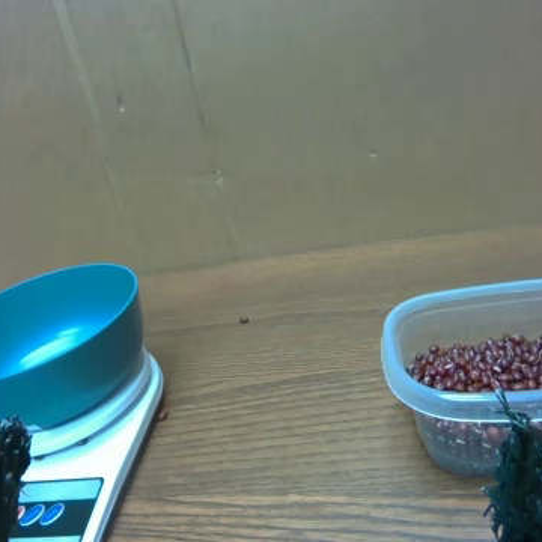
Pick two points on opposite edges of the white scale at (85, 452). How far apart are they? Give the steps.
Physical size ≈ 7.1 cm
Edge pixels: (42, 430), (133, 470)
Size in pixels = sqrt((133 - 42)^2 + (470 - 430)^2) = 99 px
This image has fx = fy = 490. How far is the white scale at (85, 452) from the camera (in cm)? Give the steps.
Distance from the camera = focal length * physical size / size in pixels = 490 * 7.1 / 99 = 35.1 cm
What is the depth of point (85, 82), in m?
0.59
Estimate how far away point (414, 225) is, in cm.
60.0
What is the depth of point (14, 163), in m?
0.65
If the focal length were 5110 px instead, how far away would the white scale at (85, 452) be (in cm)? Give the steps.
Distance from the camera = focal length * physical size / size in pixels = 5110 * 7.1 / 99 = 366.5 cm
